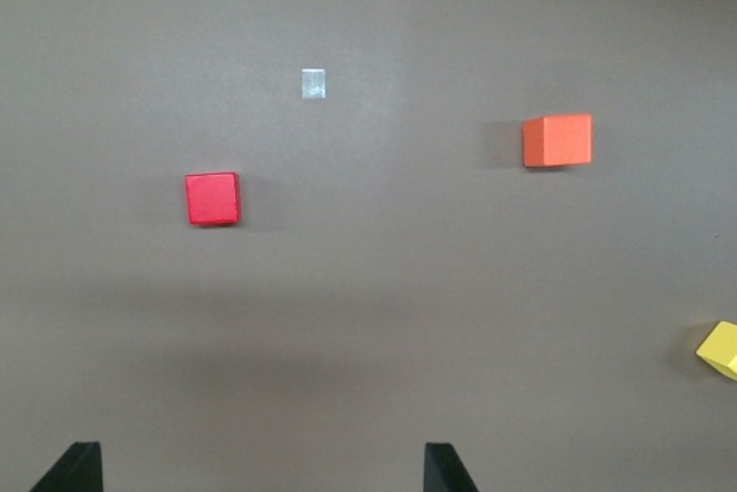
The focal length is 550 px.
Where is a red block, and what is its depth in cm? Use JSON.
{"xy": [212, 200], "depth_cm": 53.1}
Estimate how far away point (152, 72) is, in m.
0.56
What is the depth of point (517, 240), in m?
0.60
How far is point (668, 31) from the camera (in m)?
0.58
